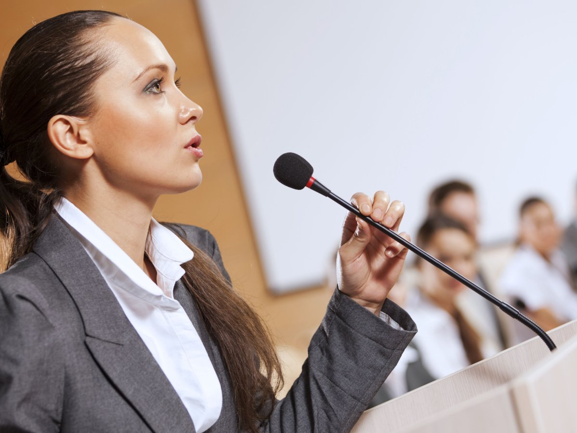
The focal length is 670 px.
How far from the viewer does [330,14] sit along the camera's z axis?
12.0ft

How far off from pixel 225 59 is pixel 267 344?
2890mm

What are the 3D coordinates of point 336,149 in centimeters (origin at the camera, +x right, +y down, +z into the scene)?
(26, -36, 362)

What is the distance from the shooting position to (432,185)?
3.51 meters

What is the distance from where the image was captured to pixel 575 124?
342 centimetres

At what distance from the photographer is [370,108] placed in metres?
3.62

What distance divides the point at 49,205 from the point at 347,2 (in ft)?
9.92

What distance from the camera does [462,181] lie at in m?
3.43

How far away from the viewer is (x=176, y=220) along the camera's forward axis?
12.5ft

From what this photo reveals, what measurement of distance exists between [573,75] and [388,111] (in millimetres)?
970

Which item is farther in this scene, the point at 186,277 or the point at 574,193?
the point at 574,193

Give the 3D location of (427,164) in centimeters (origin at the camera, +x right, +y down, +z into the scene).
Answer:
(74, -27, 353)

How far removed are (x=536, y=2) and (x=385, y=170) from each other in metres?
1.18

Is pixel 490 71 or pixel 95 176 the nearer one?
pixel 95 176

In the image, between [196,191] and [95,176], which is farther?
[196,191]

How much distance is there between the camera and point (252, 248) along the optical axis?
147 inches

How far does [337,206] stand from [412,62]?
88cm

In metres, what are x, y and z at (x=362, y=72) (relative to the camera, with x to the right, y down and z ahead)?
(0.40, -0.79, 3.64)

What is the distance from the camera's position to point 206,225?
373cm

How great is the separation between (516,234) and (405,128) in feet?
2.65

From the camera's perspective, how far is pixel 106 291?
2.78 feet
